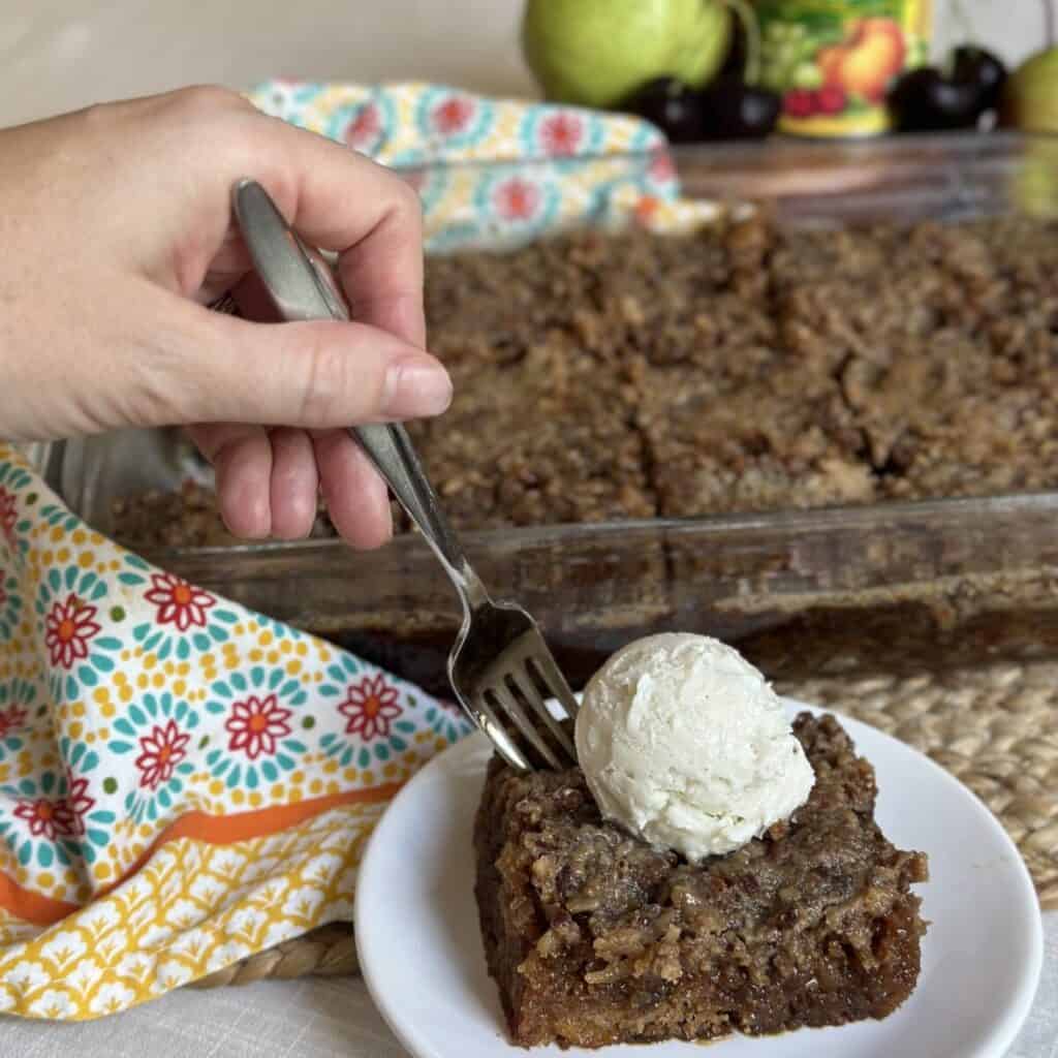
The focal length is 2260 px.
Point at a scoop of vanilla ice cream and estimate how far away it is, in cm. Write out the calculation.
Position in the image: (690, 745)
Opposite edges: (597, 673), (785, 817)
Size in the image = √((785 - 597)² + (817 - 673)²) = 237 px
Physical size ≈ 4.4 cm
Distance from the camera = focal length × physical size / size in the image = 2260 × 4.4 / 237 = 42.0 cm
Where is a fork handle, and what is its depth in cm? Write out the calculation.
Position in the image: (378, 440)
Opposite edges: (241, 180), (476, 605)
Size in the image = √((476 - 241)² + (605 - 180)²) = 486 px
Physical size ≈ 9.4 cm
Distance from the camera = focal length × physical size / size in the image = 2260 × 9.4 / 486 = 43.7 cm
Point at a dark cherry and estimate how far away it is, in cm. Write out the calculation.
Position in the image: (933, 101)
Opposite edges: (889, 98), (983, 107)
Size in the image = √((983 - 889)² + (107 - 98)²) = 94 px
Physical size ≈ 3.1 cm
Distance from the camera = focal length × physical size / size in the image = 2260 × 3.1 / 94 = 74.5 cm
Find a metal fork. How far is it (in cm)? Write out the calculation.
Position in the image: (491, 628)
Opposite edges: (246, 180), (559, 768)
Size in the image = √((559 - 246)² + (768 - 180)²) = 666 px
Physical size ≈ 13.5 cm
Distance from the camera = focal length × physical size / size in the image = 2260 × 13.5 / 666 = 45.8 cm
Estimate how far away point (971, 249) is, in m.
0.67
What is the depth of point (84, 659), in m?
0.48
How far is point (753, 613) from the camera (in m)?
0.52
